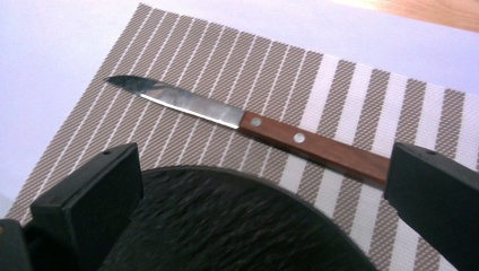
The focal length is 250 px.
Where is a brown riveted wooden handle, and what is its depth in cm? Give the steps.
Position in the image: (363, 165)
Edge pixels: (310, 159), (319, 135)
Size in the image = sqrt((319 - 310)^2 + (159 - 135)^2) = 26 px
Actual size: about 1.5 cm
Depth = focal length * actual size / size in the image = 250 * 1.5 / 26 = 14.4 cm
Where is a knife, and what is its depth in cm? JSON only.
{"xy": [345, 158], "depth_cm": 13.7}
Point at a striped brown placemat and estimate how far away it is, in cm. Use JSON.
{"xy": [348, 101], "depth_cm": 15.8}
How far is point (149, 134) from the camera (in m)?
0.163
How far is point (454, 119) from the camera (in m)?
0.149
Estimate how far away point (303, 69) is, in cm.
16.8
